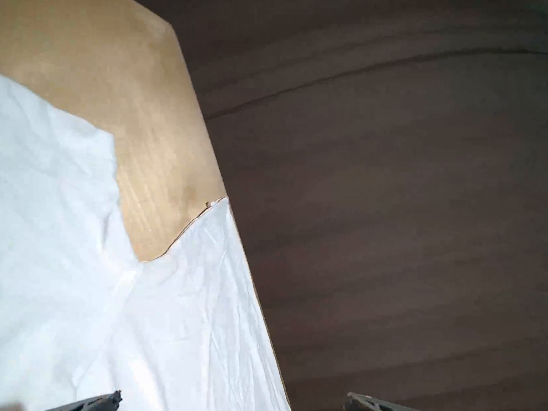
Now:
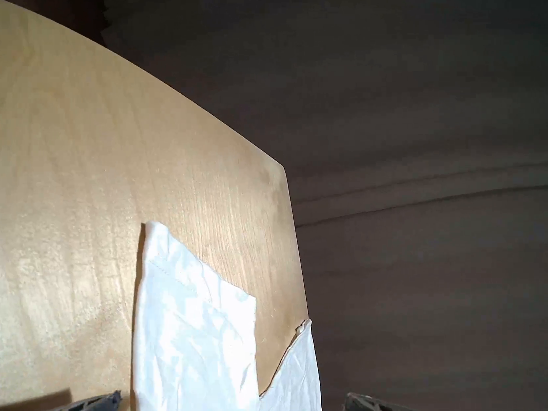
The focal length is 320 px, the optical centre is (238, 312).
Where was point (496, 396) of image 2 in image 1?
[442, 272]
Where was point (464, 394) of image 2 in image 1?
[410, 272]
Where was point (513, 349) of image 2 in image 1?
[457, 221]
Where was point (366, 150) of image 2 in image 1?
[282, 20]
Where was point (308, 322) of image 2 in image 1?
[225, 200]
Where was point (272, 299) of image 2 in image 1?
[160, 160]
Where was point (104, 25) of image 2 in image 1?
out of view
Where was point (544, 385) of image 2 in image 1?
[492, 256]
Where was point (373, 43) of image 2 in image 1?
out of view
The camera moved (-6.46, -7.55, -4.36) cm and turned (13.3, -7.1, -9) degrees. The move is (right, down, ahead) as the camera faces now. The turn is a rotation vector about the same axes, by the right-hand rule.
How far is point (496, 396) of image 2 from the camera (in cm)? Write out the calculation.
Same point in image 1: (442, 272)
Lens distortion: too large to triangulate
Depth by eye ≈ 98.8 cm
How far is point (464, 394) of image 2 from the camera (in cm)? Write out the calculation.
Same point in image 1: (410, 272)
Lens distortion: too large to triangulate
Depth by eye ≈ 102.4 cm
